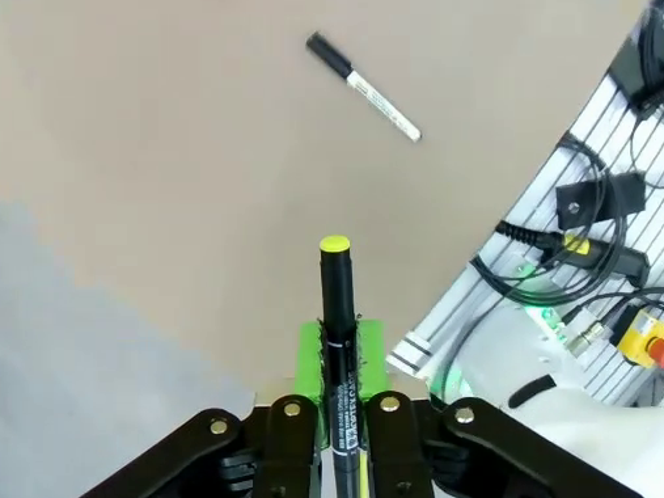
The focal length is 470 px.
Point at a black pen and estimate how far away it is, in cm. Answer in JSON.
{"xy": [335, 265], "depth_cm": 13.2}
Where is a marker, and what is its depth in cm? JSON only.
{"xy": [328, 53], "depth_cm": 41.8}
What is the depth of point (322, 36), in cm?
42.1
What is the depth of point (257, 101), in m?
0.438
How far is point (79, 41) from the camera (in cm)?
42.4
